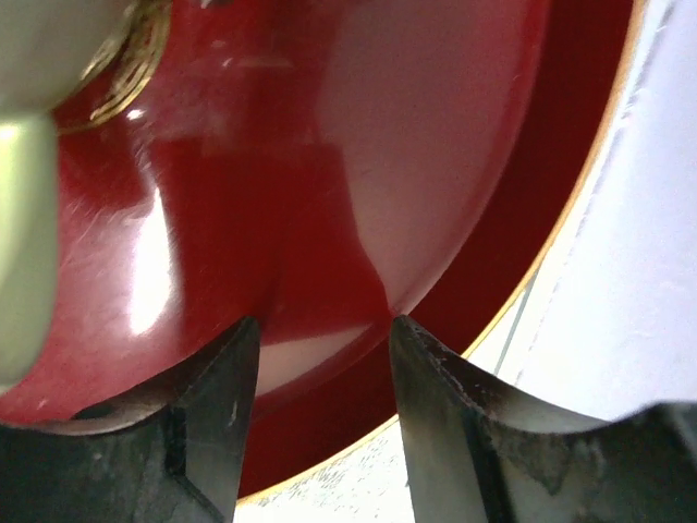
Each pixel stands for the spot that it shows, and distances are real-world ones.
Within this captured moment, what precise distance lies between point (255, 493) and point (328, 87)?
4.80 inches

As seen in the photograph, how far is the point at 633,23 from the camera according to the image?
0.387 ft

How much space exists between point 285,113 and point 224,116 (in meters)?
0.017

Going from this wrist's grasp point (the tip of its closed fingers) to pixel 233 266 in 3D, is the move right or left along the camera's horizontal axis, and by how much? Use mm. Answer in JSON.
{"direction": "left", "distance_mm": 28}

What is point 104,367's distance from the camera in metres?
0.147

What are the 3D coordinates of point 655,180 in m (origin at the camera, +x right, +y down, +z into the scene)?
(0.124, -0.033, 0.196)

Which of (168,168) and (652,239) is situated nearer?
(168,168)

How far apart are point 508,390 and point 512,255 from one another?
6.2cm

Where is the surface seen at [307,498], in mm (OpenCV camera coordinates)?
(-16, 92, 181)

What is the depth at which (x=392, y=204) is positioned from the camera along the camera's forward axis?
0.150 meters

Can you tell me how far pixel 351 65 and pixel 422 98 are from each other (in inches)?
0.92

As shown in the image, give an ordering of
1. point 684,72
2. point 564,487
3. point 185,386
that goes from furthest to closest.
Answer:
point 684,72 > point 185,386 > point 564,487

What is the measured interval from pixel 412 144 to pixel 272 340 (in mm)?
77

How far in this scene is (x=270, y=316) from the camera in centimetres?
15.3

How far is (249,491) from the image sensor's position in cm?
14.0

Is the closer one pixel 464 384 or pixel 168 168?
pixel 464 384

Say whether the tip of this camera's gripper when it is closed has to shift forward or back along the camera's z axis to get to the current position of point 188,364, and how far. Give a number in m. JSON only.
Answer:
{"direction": "back", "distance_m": 0.050}

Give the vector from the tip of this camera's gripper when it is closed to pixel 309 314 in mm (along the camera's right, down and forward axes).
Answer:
(-5, -3, 7)

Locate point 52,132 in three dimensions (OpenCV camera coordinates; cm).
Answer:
(-7.6, -3.3, 11.6)

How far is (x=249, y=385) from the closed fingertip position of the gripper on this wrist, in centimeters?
3.1

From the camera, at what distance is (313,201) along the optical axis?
0.145 m

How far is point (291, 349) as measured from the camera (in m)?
0.158

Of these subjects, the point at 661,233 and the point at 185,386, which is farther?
the point at 661,233

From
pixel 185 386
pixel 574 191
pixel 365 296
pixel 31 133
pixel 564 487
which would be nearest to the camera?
pixel 564 487

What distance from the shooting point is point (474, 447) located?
0.065 metres

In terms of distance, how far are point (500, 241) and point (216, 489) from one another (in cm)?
10.4

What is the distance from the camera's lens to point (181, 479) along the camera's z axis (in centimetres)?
7.1
